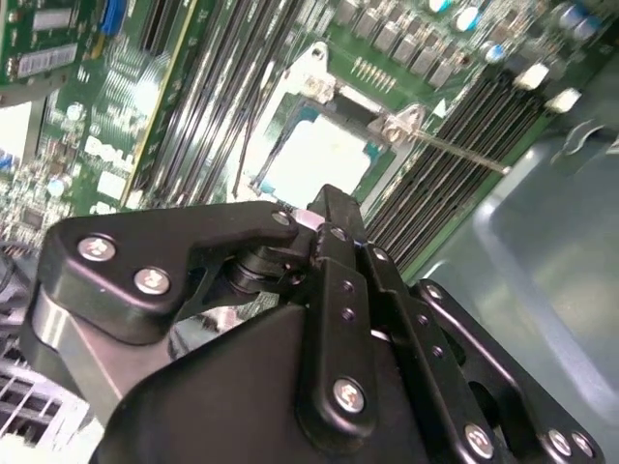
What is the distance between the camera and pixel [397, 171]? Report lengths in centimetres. The depth is 20.9 centimetres.
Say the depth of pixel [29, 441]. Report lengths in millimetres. The camera is 224 millimetres from pixel [29, 441].
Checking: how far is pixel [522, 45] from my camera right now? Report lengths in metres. Looks like 0.176 metres.
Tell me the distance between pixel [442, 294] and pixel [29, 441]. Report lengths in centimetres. Roughly 25.4 centimetres.
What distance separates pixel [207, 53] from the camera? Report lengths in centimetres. Roughly 17.8 centimetres from the viewpoint.
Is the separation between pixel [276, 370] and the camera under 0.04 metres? No.
